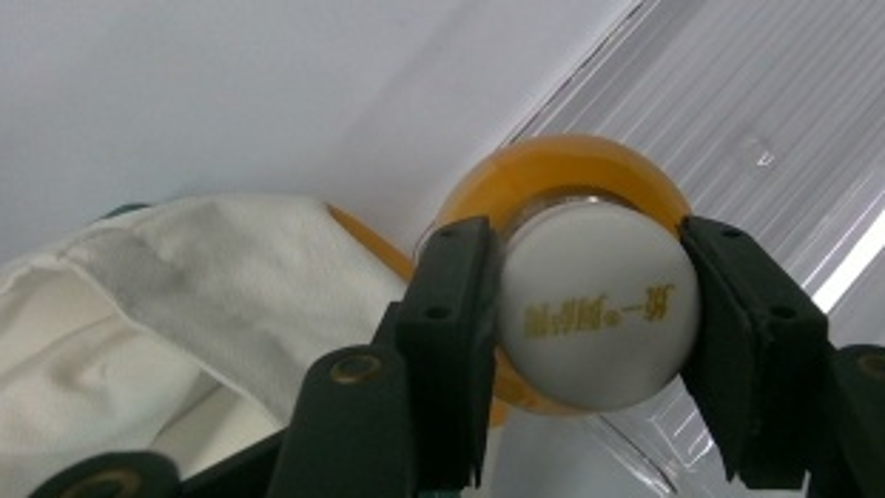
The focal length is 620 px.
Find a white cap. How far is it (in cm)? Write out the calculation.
Position in the image: (599, 280)
Opposite edges: (593, 408), (606, 203)
Apparent span = sqrt((606 - 593)^2 + (408 - 203)^2) = 205 px
True span: about 3.0 cm
Distance = focal length * true span / apparent span = 620 * 3.0 / 205 = 9.1 cm
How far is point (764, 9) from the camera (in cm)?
26.3
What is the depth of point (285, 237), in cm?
17.1
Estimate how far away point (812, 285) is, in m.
0.269
